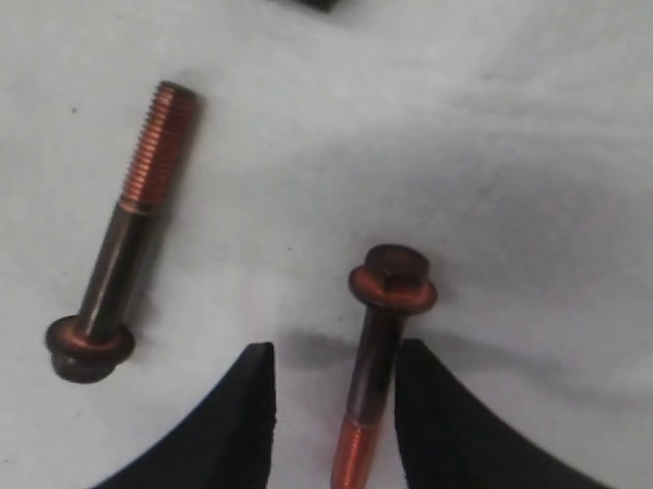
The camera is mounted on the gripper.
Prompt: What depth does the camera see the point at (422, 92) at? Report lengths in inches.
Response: The camera is 4.4 inches from the point at (422, 92).

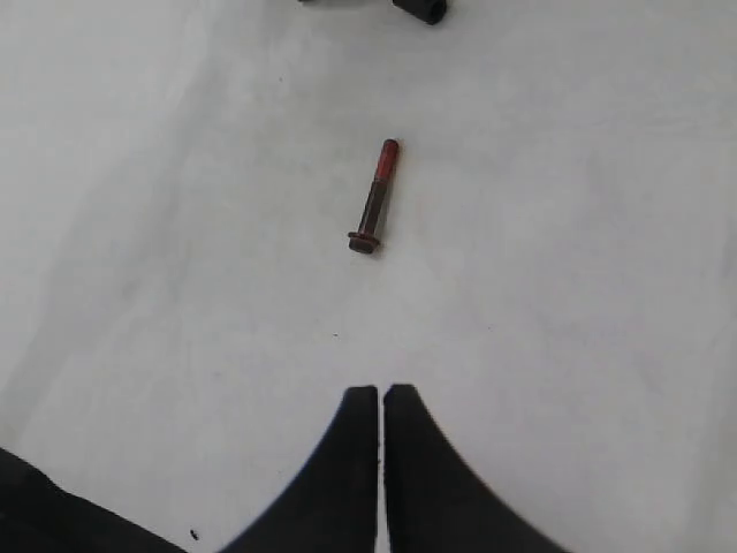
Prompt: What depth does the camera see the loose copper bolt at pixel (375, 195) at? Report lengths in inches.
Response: The camera is 13.7 inches from the loose copper bolt at pixel (375, 195).

